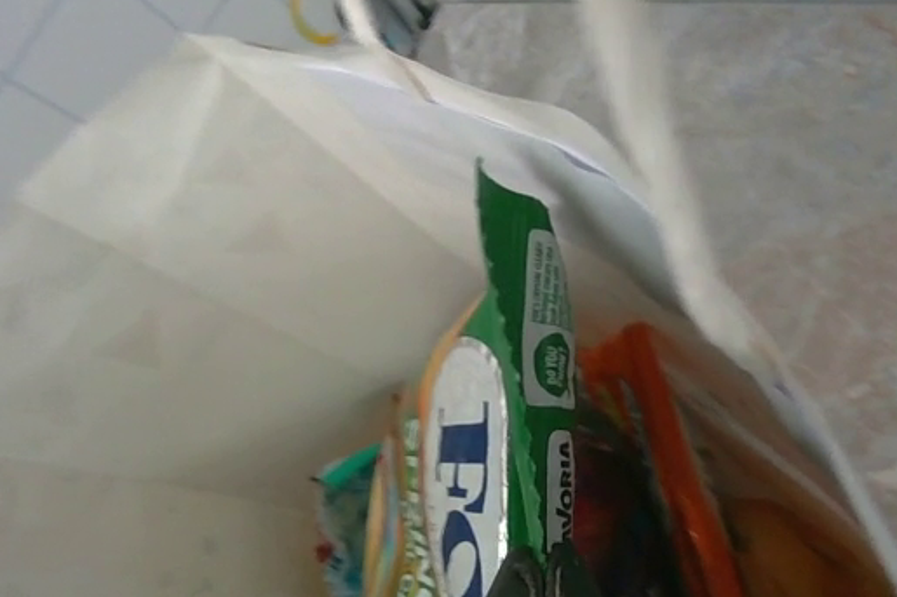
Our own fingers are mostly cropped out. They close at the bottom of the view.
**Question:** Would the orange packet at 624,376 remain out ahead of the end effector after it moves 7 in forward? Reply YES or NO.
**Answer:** NO.

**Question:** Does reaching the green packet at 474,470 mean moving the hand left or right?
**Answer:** Should be left.

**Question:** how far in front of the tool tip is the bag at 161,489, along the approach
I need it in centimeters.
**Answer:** The bag at 161,489 is 9.7 cm ahead.

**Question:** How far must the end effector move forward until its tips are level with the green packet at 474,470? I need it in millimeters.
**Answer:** 20 mm.

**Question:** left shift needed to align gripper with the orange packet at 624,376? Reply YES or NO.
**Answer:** NO.

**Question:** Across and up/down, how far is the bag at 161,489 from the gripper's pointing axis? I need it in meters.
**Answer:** Go 0.118 m left and 0.063 m down.

